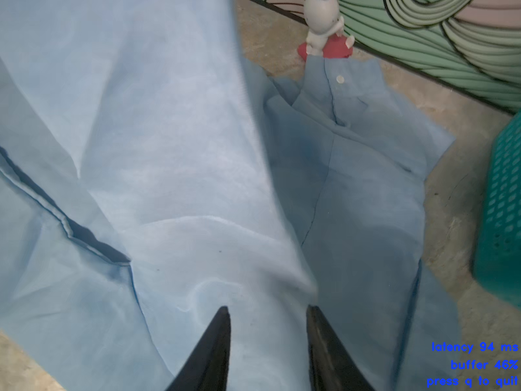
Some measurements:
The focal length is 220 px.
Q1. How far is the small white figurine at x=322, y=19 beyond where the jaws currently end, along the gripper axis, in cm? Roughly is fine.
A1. Approximately 24 centimeters

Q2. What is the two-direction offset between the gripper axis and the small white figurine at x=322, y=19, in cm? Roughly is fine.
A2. Right 7 centimeters, up 14 centimeters

